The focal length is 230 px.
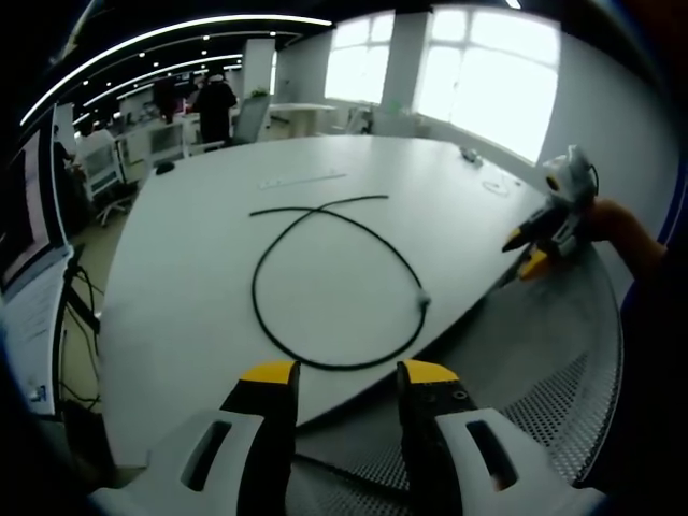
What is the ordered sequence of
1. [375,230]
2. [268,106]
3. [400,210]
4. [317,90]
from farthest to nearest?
[317,90] > [268,106] > [400,210] > [375,230]

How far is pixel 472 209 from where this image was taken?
678mm

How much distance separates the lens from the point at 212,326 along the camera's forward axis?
0.278 metres

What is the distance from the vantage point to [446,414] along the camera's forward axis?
61 millimetres

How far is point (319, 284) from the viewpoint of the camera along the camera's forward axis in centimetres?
36.6

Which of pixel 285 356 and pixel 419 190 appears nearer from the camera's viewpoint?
pixel 285 356

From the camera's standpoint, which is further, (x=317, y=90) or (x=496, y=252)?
(x=317, y=90)

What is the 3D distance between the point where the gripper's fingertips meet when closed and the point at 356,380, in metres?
0.166

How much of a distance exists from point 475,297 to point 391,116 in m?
1.649

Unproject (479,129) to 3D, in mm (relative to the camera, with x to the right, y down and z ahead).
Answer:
(1431, -1413, 1863)

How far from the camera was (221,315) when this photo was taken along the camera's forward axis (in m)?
0.294

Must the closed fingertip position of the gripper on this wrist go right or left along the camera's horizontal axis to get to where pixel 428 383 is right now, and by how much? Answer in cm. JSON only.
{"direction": "right", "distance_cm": 3.1}

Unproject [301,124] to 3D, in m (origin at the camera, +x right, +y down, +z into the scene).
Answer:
(-0.735, -2.174, 3.134)

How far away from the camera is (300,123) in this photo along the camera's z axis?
10.303 feet

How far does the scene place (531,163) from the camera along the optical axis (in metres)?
1.573

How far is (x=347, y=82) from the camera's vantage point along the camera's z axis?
283.5 cm

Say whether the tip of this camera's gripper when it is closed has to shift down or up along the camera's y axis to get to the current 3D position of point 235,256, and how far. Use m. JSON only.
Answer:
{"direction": "up", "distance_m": 0.066}

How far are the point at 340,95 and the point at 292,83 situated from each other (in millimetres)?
1588

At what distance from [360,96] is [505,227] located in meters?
3.253

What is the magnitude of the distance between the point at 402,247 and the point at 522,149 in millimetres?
2270

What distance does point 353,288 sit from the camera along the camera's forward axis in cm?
36.6

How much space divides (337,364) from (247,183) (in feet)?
1.912

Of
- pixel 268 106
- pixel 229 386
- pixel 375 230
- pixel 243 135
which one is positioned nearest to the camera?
pixel 229 386

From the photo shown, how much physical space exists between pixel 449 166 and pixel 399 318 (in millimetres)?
1036

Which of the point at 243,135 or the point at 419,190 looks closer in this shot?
the point at 419,190

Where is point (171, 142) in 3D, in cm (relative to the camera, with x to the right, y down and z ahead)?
(-170.5, -114.1, 149.2)

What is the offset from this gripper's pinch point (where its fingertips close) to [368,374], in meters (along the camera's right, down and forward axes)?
(0.023, 0.086, 0.146)
